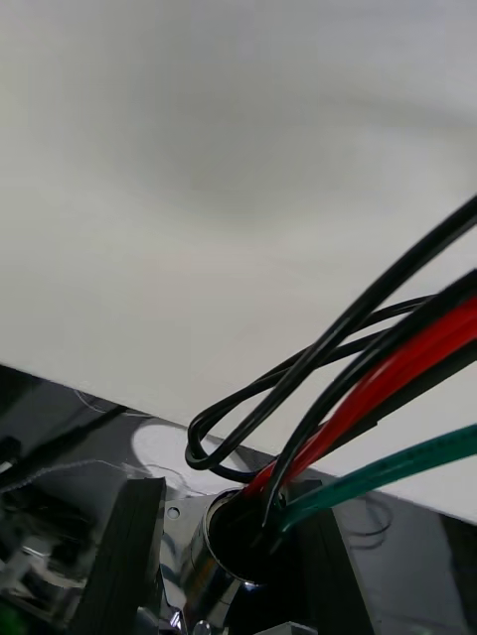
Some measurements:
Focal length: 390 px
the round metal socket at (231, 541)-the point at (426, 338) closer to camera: The point at (426, 338)
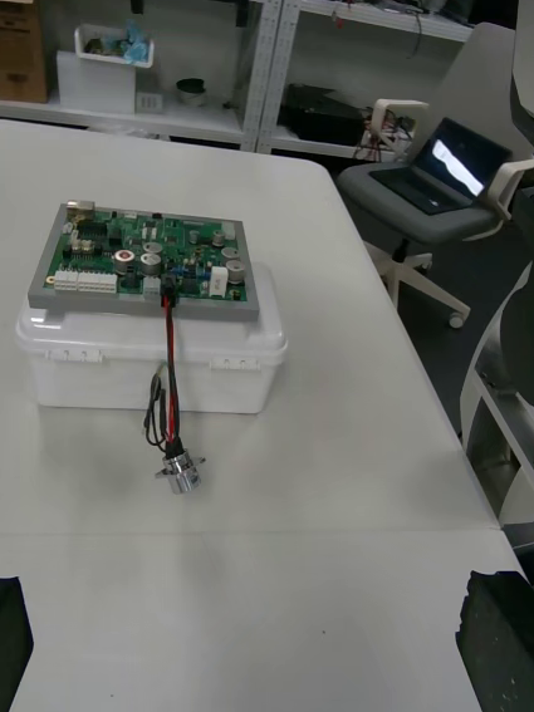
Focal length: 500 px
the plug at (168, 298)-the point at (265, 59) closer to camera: The plug at (168, 298)
